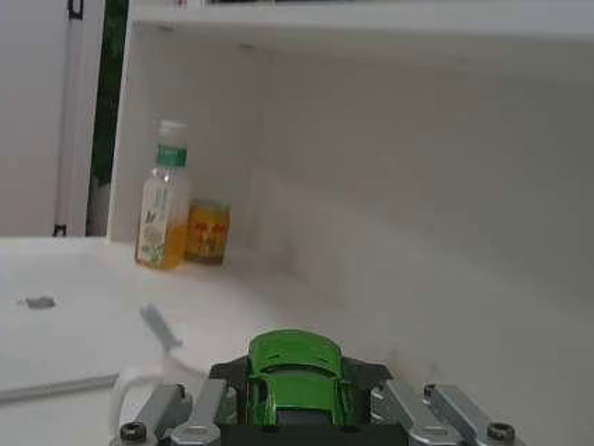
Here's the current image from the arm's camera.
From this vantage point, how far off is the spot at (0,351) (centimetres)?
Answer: Depth: 45.0 cm.
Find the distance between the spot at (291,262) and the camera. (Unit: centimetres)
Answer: Close to 86.0 cm.
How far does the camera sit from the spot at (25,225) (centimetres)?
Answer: The depth is 191.7 cm.
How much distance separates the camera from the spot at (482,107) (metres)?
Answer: Its depth is about 0.597 m.
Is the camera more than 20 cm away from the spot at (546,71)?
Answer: Yep.
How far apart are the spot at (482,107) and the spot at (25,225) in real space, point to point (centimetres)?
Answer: About 176.5 cm, straight-line.
